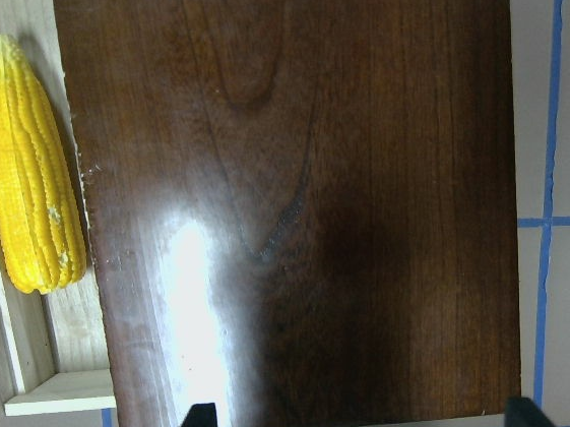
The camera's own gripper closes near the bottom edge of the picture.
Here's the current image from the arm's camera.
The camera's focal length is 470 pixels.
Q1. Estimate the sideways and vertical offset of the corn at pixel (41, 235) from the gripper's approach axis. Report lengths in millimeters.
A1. left 217 mm, then up 41 mm

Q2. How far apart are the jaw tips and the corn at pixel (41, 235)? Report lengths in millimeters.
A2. 288 mm

